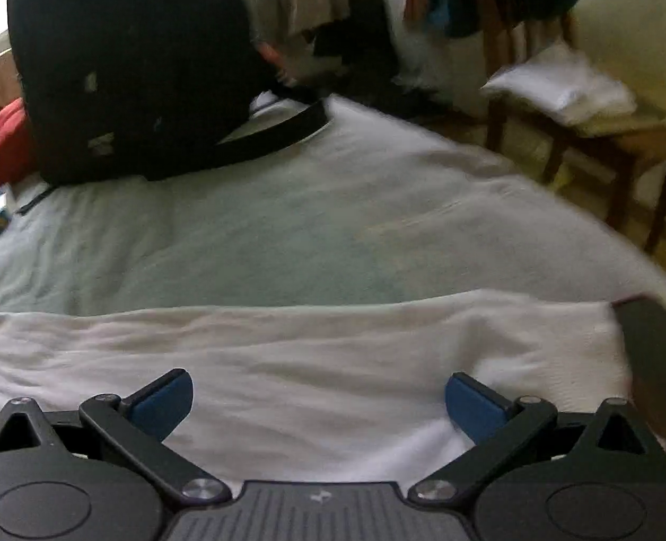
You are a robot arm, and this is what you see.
- distance camera to the spot at (424, 424): 5 inches.
- distance camera to the spot at (440, 239): 8 inches.
- distance camera to the spot at (210, 322): 7 inches.
- distance camera to the spot at (531, 117): 25 inches.
- distance camera to the spot at (18, 374): 7 inches.
- distance camera to the spot at (217, 375): 6 inches.
- true distance the spot at (440, 239) to the spot at (531, 117): 23 inches.
